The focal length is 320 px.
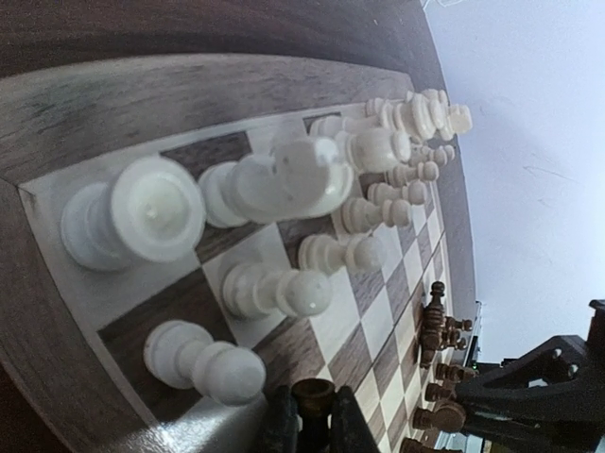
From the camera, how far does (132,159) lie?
2.45 inches

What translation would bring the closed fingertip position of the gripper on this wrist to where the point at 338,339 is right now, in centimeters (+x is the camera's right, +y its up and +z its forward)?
(1.0, 1.1, 3.1)

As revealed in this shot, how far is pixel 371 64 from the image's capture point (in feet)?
0.77

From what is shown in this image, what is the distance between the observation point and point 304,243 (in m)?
0.11

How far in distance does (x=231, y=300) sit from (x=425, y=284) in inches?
7.00

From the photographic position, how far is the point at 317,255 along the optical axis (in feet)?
0.34

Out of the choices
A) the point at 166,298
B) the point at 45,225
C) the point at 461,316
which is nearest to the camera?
the point at 45,225

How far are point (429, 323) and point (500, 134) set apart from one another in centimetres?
52.1

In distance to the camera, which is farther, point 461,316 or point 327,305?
point 461,316

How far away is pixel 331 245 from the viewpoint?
10.3 centimetres

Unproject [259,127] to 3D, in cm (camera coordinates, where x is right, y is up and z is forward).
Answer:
(-1.6, 3.4, 9.5)

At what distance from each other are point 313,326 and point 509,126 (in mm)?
625

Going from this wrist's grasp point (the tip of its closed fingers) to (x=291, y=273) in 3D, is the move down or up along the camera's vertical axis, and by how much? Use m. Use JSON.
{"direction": "up", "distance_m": 0.044}

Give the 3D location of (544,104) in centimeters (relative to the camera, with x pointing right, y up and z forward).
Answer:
(45.6, 25.8, 47.2)

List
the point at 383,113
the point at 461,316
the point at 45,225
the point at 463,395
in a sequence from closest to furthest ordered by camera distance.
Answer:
the point at 45,225
the point at 383,113
the point at 463,395
the point at 461,316

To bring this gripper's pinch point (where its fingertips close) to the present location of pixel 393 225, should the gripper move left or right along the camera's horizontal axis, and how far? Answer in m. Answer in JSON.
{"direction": "right", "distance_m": 0.032}

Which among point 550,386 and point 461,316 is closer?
point 550,386

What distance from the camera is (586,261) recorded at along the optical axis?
517 mm

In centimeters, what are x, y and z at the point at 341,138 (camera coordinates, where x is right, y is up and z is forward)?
(0.8, 2.7, 8.5)

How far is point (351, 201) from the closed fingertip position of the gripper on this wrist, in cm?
7.9

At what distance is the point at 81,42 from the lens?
6.7 centimetres

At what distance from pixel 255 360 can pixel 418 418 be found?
0.21 metres

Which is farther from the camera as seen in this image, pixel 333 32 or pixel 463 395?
pixel 333 32

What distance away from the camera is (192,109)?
0.247 ft

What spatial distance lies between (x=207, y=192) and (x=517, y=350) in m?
0.87

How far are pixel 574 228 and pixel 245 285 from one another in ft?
2.36

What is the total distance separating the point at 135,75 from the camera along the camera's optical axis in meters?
0.06
